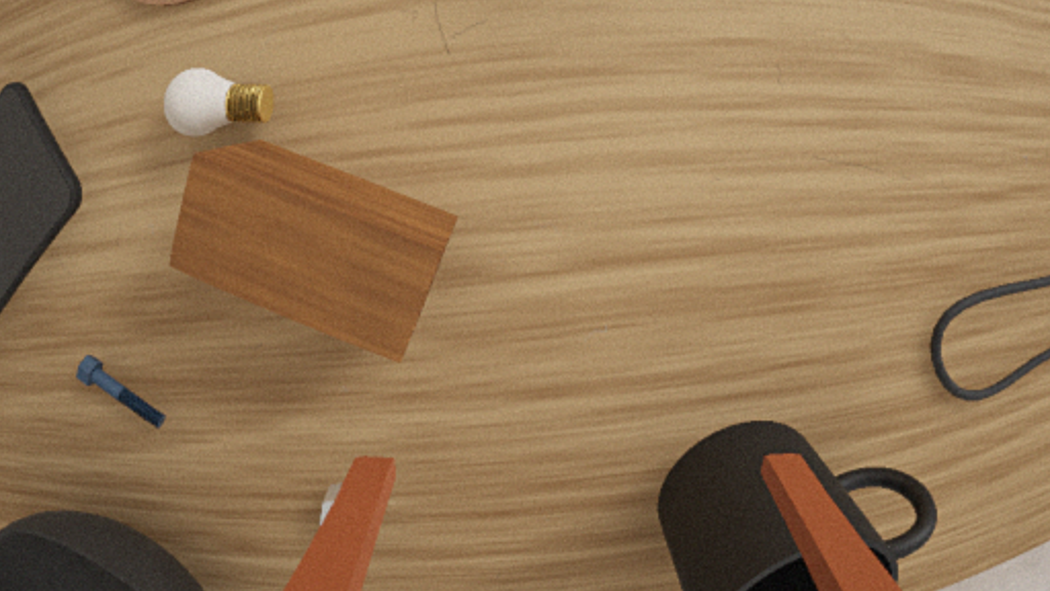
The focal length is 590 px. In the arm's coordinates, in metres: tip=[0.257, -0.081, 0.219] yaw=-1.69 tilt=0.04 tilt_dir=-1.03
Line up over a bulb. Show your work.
Bulb: pixel (214, 101)
Spot straight below the gripper: (546, 273)
Error right in the picture ≈ -0.117 m
Error up in the picture ≈ 0.069 m
Picture right, in the arm's axes = (cos(yaw), sin(yaw)) = (cos(-1.69), sin(-1.69)) = (-0.119, -0.993)
Picture up, in the arm's axes = (-sin(yaw), cos(yaw)) = (0.993, -0.119)
Move = error right × picture right + error up × picture up = -0.117 × (-0.119, -0.993) + 0.069 × (0.993, -0.119) = (0.082, 0.108) m
New position = tip + move = (0.257, -0.081) + (0.082, 0.108) = (0.339, 0.027) m
Length of the move = √(0.082² + 0.108²) = 0.136 m
Lined up already (within 0.02 m)? 0.136 ≥ 0.02, so no
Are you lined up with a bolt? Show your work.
Bolt: pixel (119, 390)
Spot straight below the gripper: (546, 273)
Error right in the picture ≈ -0.195 m
Error up in the picture ≈ -0.054 m
Picture right, in the arm's axes = (cos(yaw), sin(yaw)) = (cos(-1.69), sin(-1.69)) = (-0.119, -0.993)
Picture up, in the arm's axes = (-sin(yaw), cos(yaw)) = (0.993, -0.119)
Move = error right × picture right + error up × picture up = -0.195 × (-0.119, -0.993) + (-0.054) × (0.993, -0.119) = (-0.030, 0.200) m
New position = tip + move = (0.257, -0.081) + (-0.030, 0.200) = (0.227, 0.119) m
Length of the move = √((-0.030)² + 0.200²) = 0.202 m
Lined up (within 0.02 m)? 0.202 ≥ 0.02, so no
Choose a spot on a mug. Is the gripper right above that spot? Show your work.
Mug: pixel (753, 538)
Spot straight below the gripper: (546, 273)
Error right in the picture ≈ 0.071 m
Error up in the picture ≈ -0.076 m
Picture right, in the arm's axes = (cos(yaw), sin(yaw)) = (cos(-1.69), sin(-1.69)) = (-0.119, -0.993)
Picture up, in the arm's axes = (-sin(yaw), cos(yaw)) = (0.993, -0.119)
Move = error right × picture right + error up × picture up = 0.071 × (-0.119, -0.993) + (-0.076) × (0.993, -0.119) = (-0.084, -0.061) m
New position = tip + move = (0.257, -0.081) + (-0.084, -0.061) = (0.173, -0.142) m
Length of the move = √((-0.084)² + (-0.061)²) = 0.104 m
Lined up (within 0.02 m)? 0.104 ≥ 0.02, so no
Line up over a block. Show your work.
Block: pixel (310, 243)
Spot straight below the gripper: (546, 273)
Error right in the picture ≈ -0.071 m
Error up in the picture ≈ 0.025 m
Picture right, in the arm's axes = (cos(yaw), sin(yaw)) = (cos(-1.69), sin(-1.69)) = (-0.119, -0.993)
Picture up, in the arm's axes = (-sin(yaw), cos(yaw)) = (0.993, -0.119)
Move = error right × picture right + error up × picture up = -0.071 × (-0.119, -0.993) + 0.025 × (0.993, -0.119) = (0.033, 0.068) m
New position = tip + move = (0.257, -0.081) + (0.033, 0.068) = (0.290, -0.013) m
Length of the move = √(0.033² + 0.068²) = 0.076 m
Lined up already (within 0.02 m)? 0.076 ≥ 0.02, so no
